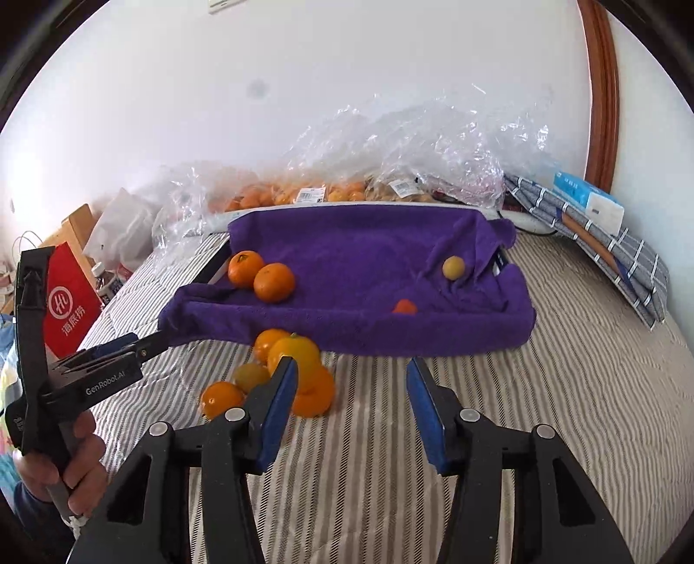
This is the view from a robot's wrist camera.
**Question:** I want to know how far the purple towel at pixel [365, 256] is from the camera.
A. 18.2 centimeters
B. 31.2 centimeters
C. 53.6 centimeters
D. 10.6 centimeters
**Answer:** B

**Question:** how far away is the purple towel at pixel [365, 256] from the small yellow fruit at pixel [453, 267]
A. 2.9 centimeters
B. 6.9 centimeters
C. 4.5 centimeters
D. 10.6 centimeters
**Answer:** D

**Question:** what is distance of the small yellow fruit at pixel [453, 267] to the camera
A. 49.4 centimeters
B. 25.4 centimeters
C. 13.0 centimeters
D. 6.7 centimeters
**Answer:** B

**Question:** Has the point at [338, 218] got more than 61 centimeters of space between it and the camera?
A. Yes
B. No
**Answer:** B

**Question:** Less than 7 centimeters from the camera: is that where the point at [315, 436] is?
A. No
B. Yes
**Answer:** A

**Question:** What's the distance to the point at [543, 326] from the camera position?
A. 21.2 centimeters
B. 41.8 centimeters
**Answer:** A

